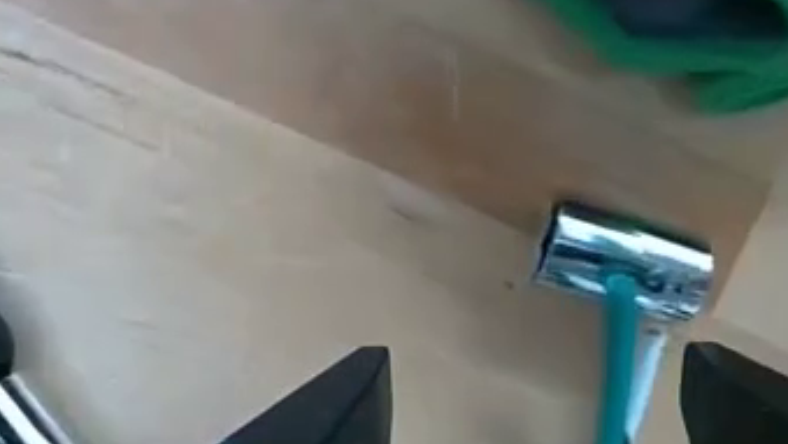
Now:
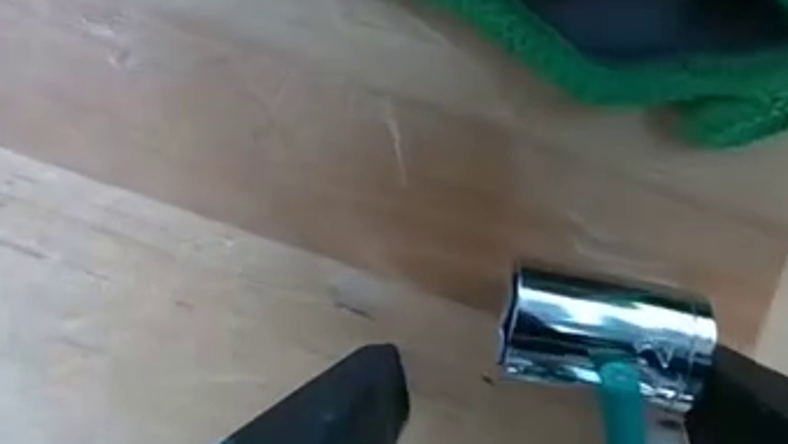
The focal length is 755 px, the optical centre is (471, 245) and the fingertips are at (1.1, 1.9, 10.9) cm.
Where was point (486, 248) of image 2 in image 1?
[519, 174]
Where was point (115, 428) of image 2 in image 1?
[206, 295]
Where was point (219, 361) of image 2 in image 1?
[293, 248]
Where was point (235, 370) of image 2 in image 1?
[306, 257]
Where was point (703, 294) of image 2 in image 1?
[703, 234]
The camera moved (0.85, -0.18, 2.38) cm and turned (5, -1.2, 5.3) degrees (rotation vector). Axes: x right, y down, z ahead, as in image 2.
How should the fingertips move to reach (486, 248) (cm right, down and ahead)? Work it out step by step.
Same point in image 1: (519, 174)
Lens distortion: small
With the camera's turn undone = (519, 174) rotated by (-5, 1.2, -5.3) degrees = (531, 235)
Disparity in x = 531 - 486 = 45 px
Pixels from centre = 531 - 471 = 60 px
Depth = (focal length * move right - pixels from centre * move ahead) / disparity = (755 * 0.85 - 60 * 2.38) / 45 = (641.75 - 142.8) / 45 = 498.95 / 45 = 11.1 cm
Right of the camera = (x - centre x) * depth / focal length = (486 - 471) * 11.1 / 755 = 0.2 cm
Down from the camera = (y - centre y) * depth / focal length = (248 - 245) * 11.1 / 755 = 0.0 cm
Offset = (right, down, depth) - fingertips = (0.2, 0.0, 11.1) - (1.1, 1.9, 10.9) = (-0.9, -1.9, 0.2) cm
Is that point where the fingertips would close? maybe
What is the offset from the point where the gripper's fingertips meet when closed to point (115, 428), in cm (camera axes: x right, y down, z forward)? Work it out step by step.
Same point in image 1: (206, 295)
Lens distortion: small
With the camera's turn undone = (206, 295) rotated by (-5, 1.2, -5.3) degrees = (230, 385)
Disparity in x = 230 - 115 = 115 px
Pixels from centre = 230 - 471 = -241 px
Depth = (focal length * move right - pixels from centre * move ahead) / disparity = (755 * 0.85 - (-241) * 2.38) / 115 = (641.75 - (-573.58)) / 115 = 1215.33 / 115 = 10.6 cm
Right of the camera = (x - centre x) * depth / focal length = (115 - 471) * 10.6 / 755 = -5.0 cm
Down from the camera = (y - centre y) * depth / focal length = (428 - 245) * 10.6 / 755 = 2.6 cm
Offset = (right, down, depth) - fingertips = (-5.0, 2.6, 10.6) - (1.1, 1.9, 10.9) = (-6.1, 0.7, -0.3) cm
Is that point where the fingertips would close? no
